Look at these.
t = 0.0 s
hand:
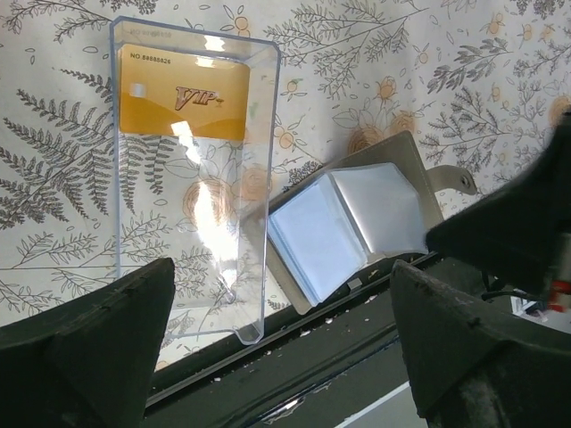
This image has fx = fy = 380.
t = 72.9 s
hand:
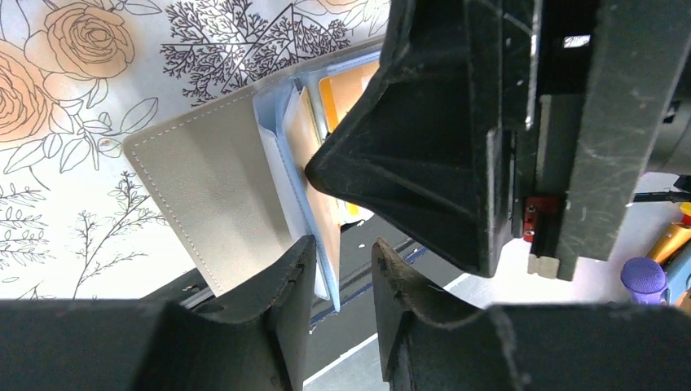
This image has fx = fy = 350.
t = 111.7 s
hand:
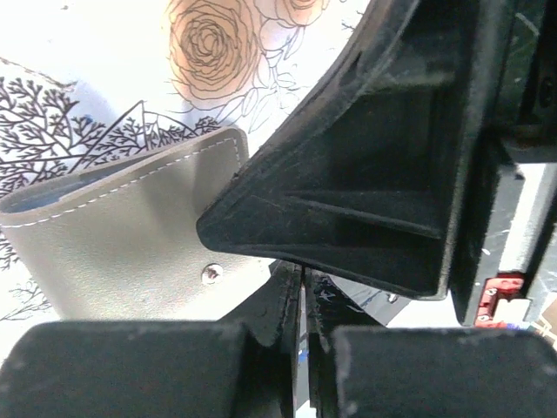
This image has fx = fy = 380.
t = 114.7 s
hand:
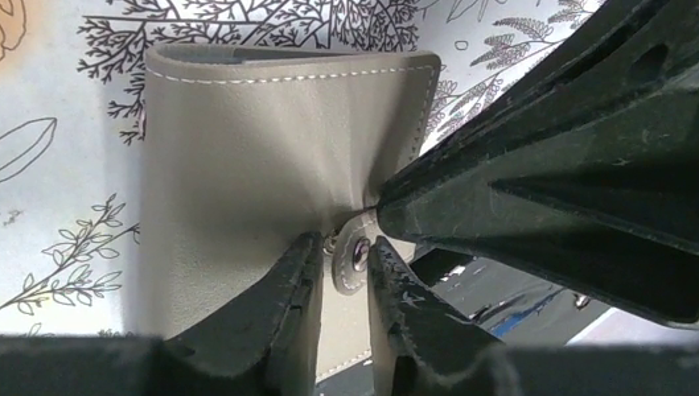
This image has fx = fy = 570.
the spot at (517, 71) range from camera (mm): 187
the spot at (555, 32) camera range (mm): 188
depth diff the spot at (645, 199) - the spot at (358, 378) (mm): -106
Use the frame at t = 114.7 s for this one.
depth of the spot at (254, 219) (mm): 135
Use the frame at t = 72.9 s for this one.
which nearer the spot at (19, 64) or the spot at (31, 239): spot at (19, 64)
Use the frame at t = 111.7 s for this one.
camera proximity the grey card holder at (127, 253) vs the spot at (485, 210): spot at (485, 210)
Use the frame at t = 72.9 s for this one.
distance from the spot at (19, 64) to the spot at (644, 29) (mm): 177
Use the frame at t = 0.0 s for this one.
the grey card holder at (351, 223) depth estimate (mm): 352
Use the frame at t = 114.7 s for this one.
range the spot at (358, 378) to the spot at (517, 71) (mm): 131
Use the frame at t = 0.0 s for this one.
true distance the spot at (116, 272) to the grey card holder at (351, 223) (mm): 201
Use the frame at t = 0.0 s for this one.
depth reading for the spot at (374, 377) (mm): 398
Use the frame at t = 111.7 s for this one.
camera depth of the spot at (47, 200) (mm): 104
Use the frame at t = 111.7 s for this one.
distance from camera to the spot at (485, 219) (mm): 73
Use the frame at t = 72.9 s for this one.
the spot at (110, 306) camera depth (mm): 34
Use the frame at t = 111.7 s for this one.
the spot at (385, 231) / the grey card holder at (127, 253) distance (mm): 79
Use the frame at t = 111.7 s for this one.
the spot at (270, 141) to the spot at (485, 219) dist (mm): 59
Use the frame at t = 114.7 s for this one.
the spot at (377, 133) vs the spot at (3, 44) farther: spot at (377, 133)
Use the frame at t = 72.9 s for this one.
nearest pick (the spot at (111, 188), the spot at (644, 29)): spot at (644, 29)
